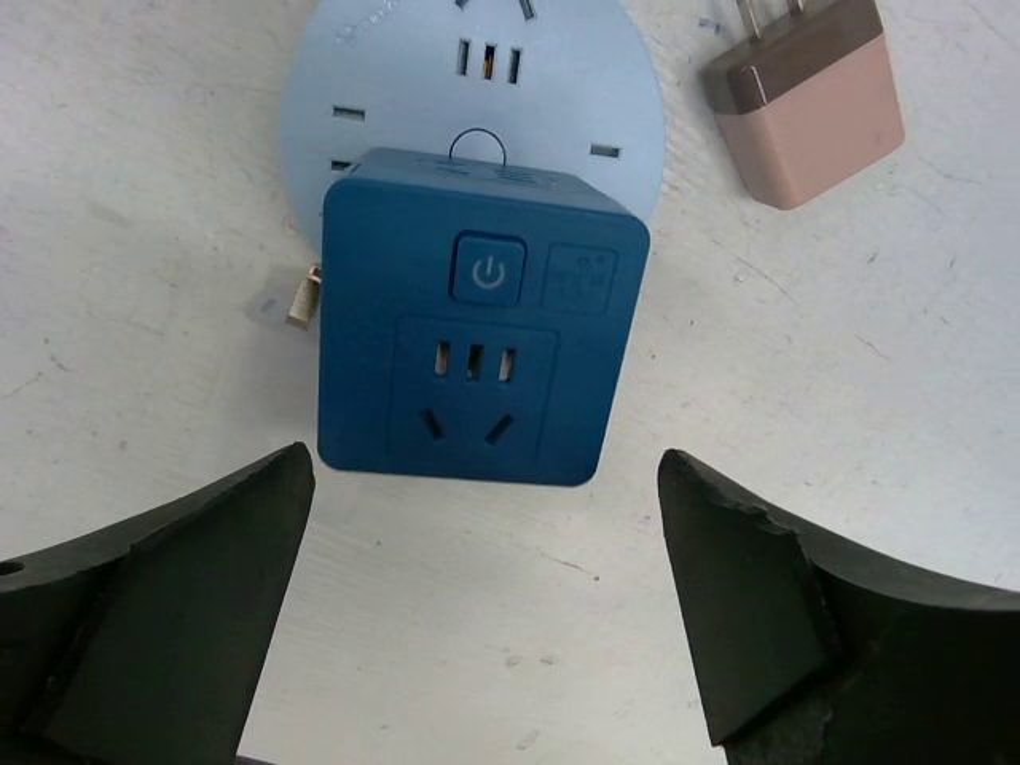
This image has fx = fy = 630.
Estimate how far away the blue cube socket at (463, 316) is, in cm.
11.7
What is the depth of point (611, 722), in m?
0.296
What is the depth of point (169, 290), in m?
0.195
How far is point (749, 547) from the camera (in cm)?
9.4
